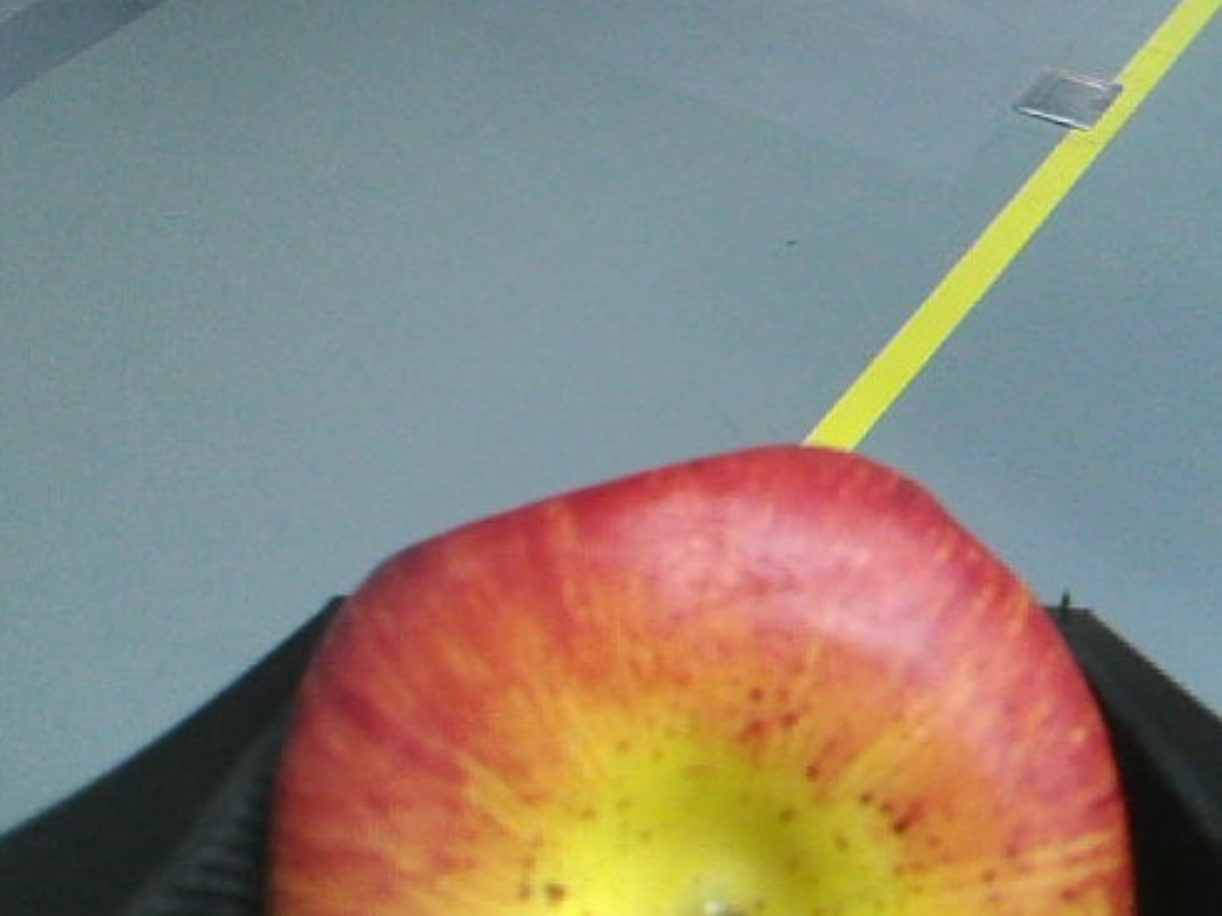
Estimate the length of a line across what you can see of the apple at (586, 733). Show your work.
Actual span ≈ 5.9 cm
Edge pixels: (292, 733), (1103, 733)
Span in the image = 1103 - 292 = 811 px
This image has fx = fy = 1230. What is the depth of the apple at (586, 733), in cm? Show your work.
Distance = focal length · actual span / span in the image = 1230 · 5.9 / 811 = 8.9 cm
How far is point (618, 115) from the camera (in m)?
1.92
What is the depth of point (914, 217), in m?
1.68
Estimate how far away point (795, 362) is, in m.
1.53
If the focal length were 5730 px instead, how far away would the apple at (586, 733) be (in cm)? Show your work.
Distance = focal length · actual span / span in the image = 5730 · 5.9 / 811 = 41.7 cm
